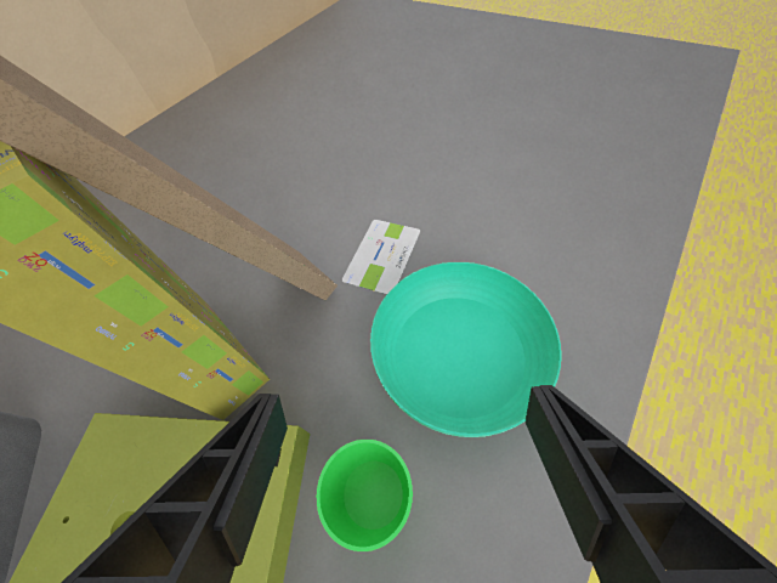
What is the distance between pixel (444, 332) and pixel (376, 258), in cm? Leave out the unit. 10.5
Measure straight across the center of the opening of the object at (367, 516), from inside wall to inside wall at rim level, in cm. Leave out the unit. 5.2
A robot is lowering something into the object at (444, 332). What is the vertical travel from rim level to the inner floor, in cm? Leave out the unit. 3.1
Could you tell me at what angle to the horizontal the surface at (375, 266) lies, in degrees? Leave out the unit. 0
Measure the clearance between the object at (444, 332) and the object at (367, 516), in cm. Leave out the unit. 2.5
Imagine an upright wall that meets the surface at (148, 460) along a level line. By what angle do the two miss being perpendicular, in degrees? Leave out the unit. 0
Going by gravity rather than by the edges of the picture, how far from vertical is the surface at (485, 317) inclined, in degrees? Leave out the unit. 90
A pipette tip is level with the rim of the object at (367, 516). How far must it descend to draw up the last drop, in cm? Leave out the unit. 4.3
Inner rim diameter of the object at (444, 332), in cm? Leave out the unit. 13.8
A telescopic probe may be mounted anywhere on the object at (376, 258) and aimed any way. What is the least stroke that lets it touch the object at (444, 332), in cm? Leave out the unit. 2.1
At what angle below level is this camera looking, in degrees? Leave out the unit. 57
